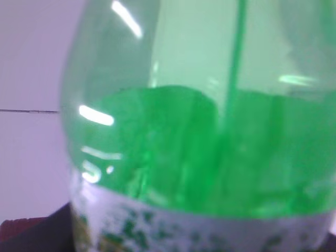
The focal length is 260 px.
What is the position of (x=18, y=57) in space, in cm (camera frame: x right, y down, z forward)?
(-19.7, -7.9, 34.0)

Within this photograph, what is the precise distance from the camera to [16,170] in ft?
1.189

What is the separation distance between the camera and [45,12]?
333 mm

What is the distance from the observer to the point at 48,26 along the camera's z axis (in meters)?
0.336

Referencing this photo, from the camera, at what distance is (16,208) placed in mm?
367

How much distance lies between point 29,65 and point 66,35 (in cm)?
6.3

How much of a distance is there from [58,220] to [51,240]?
0.038 feet

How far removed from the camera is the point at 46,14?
0.333 m

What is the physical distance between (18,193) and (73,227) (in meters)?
0.356

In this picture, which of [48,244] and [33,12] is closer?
[48,244]

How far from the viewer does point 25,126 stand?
355mm

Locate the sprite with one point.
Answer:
[210, 158]

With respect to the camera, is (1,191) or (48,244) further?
(1,191)

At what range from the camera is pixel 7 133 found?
357mm

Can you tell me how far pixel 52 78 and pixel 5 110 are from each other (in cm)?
7.8

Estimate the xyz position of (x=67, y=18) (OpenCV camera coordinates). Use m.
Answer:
(-0.132, -0.129, 0.335)

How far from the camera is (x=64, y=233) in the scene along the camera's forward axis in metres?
0.069
